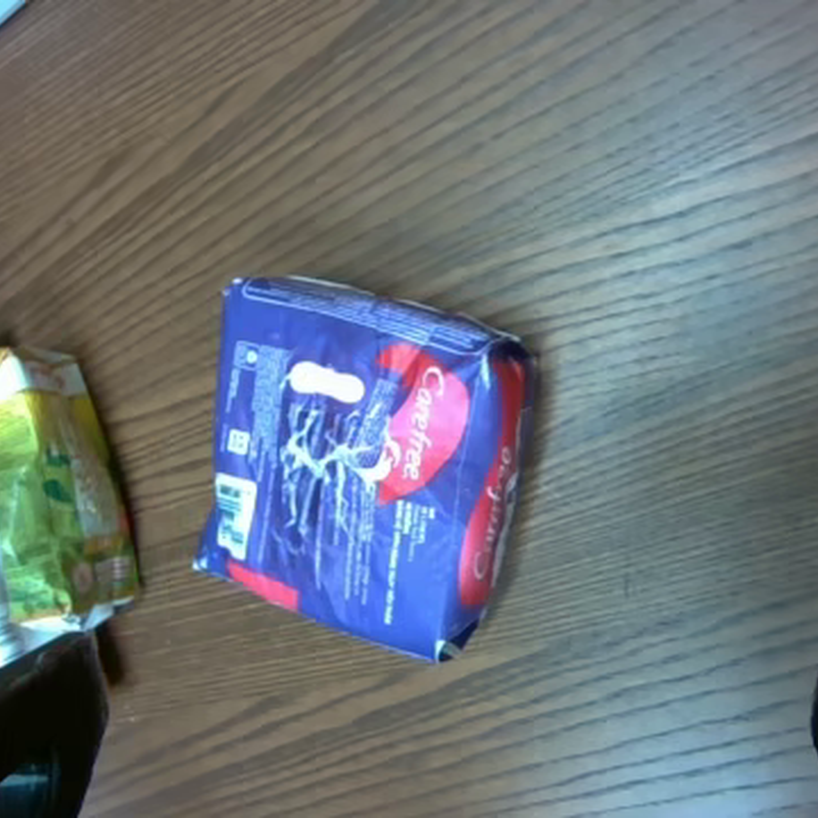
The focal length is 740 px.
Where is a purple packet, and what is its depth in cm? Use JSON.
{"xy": [373, 398], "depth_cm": 26.6}
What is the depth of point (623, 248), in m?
0.290
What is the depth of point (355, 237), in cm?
32.9
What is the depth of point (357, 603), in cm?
27.8
